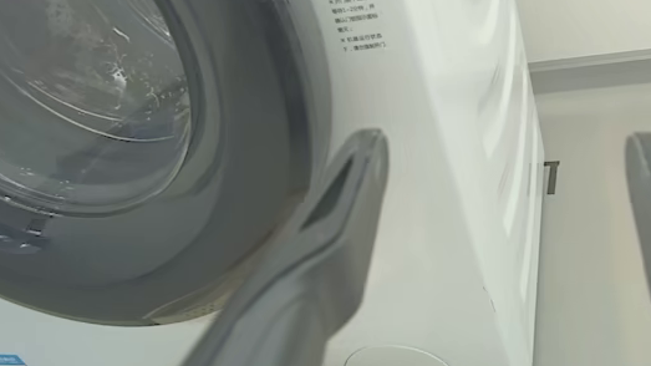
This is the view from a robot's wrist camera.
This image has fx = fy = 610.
Of pixel (235,105) and pixel (50,309), the more distant from the viewpoint is pixel (50,309).
Of pixel (269,108) and pixel (427,360), the more distant from the viewpoint is pixel (427,360).
Of pixel (550,321) and pixel (398,39), the more distant from the viewpoint is pixel (550,321).
From where the picture was taken, pixel (126,197) is about 20 inches away.
A straight line from pixel (398,39) to pixel (550,321) would be 17 inches long.
distance from pixel (235,105) to pixel (269,108) is roughly 1 inch
The estimated distance from pixel (427,360) to pixel (126,197) is 11 inches.
